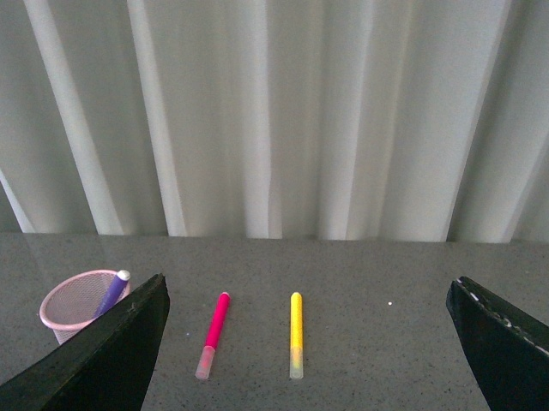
**Question:** Which way across the photo must the purple pen near <121, 280> be dragged so that it reaches the pink pen near <210, 346>? Answer right or left.
**Answer:** right

**Question:** When the pink pen near <210, 346> is moved to the purple pen near <121, 280>, is the motion up or down in the image?
**Answer:** up

